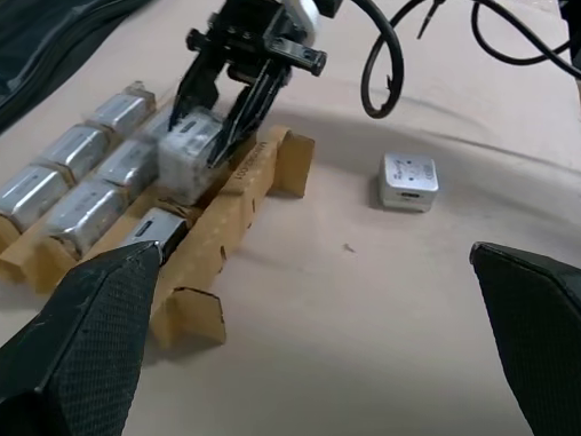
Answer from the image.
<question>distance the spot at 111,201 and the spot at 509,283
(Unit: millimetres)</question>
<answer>221</answer>
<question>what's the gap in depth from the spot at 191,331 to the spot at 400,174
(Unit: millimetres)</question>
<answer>81</answer>
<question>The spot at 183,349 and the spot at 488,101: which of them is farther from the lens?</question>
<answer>spot at 488,101</answer>
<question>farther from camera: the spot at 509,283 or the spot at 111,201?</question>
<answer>spot at 111,201</answer>
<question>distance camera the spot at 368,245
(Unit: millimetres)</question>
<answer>306</answer>
